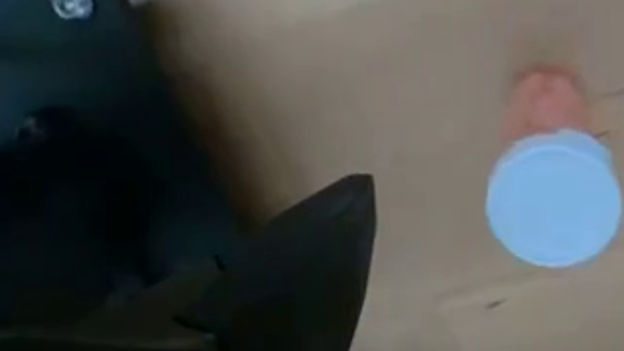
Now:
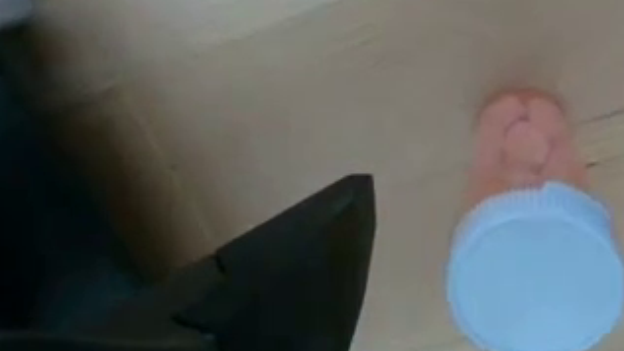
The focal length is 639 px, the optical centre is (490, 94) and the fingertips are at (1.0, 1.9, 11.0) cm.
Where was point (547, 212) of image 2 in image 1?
[564, 148]
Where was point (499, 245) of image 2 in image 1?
[527, 172]
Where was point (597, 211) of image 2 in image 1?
[602, 151]
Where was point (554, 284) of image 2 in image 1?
[567, 204]
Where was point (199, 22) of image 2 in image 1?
[283, 6]
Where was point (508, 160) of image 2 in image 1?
[533, 125]
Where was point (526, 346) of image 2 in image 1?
[544, 253]
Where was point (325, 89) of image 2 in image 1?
[384, 63]
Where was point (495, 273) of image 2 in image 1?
[523, 193]
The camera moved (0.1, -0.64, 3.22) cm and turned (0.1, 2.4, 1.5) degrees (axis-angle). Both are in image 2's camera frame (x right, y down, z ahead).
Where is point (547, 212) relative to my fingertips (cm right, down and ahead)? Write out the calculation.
In image 1: (564, 148)
Lens distortion: small
Corrected for the turn = (564, 148) rotated by (-0.1, -2.4, -1.5) degrees = (538, 147)
Shift in y = 147 - 212 = -65 px
Pixels from centre = 147 - 94 = 53 px
Depth = (focal length * move down - pixels from centre * move ahead) / shift = (639 * (-0.64) - 53 * 3.22) / (-65) = (-408.96 - 170.66) / (-65) = -579.62 / (-65) = 8.9 cm
Right of the camera = (x - centre x) * depth / focal length = (547 - 490) * 8.9 / 639 = 0.8 cm
Down from the camera = (y - centre y) * depth / focal length = (212 - 94) * 8.9 / 639 = 1.6 cm
From the fingertips = (right, down, depth) - fingertips = (0.8, 1.6, 8.9) - (1.0, 1.9, 11.0) = (-0.2, -0.3, -2.1) cm
Between the fingers? yes
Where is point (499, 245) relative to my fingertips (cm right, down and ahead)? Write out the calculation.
In image 1: (527, 172)
Lens distortion: small
Corrected for the turn = (527, 172) rotated by (-0.1, -2.4, -1.5) degrees = (502, 172)
Shift in y = 172 - 245 = -73 px
Pixels from centre = 172 - 94 = 78 px
Depth = (focal length * move down - pixels from centre * move ahead) / shift = (639 * (-0.64) - 78 * 3.22) / (-73) = (-408.96 - 251.16) / (-73) = -660.12 / (-73) = 9.0 cm
Right of the camera = (x - centre x) * depth / focal length = (499 - 490) * 9.0 / 639 = 0.1 cm
Down from the camera = (y - centre y) * depth / focal length = (245 - 94) * 9.0 / 639 = 2.1 cm
From the fingertips = (right, down, depth) - fingertips = (0.1, 2.1, 9.0) - (1.0, 1.9, 11.0) = (-0.9, 0.2, -2.0) cm
Between the fingers? yes
